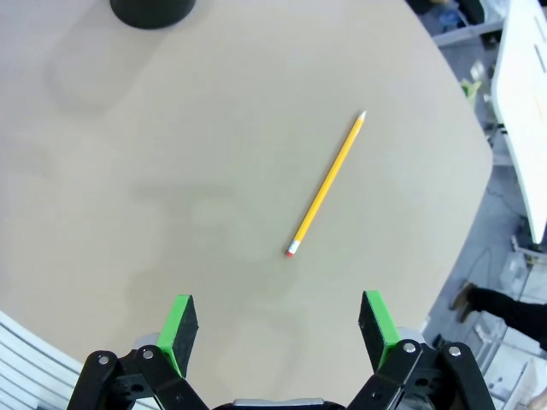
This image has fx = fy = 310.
Would you say the point at (353, 327) or the point at (31, 47) is farther from the camera?
the point at (353, 327)

Find the distance between the point at (346, 177) and the camera. I need it in centimeters.
about 33.4 cm

What's the camera depth reading for the point at (278, 371) (centimeters)?
about 32.8 cm

Who's farther from the camera here, the point at (491, 203) or the point at (499, 89)?
the point at (491, 203)

The point at (229, 26) is how far from the camera (centimeters)?
about 25.6 cm

how far away is the point at (229, 26) from the point at (31, 47)
I need it in centimeters.
about 18.7 cm

Determine the distance from the point at (278, 371) to the point at (346, 177). I need it in centimeters.
about 23.6 cm

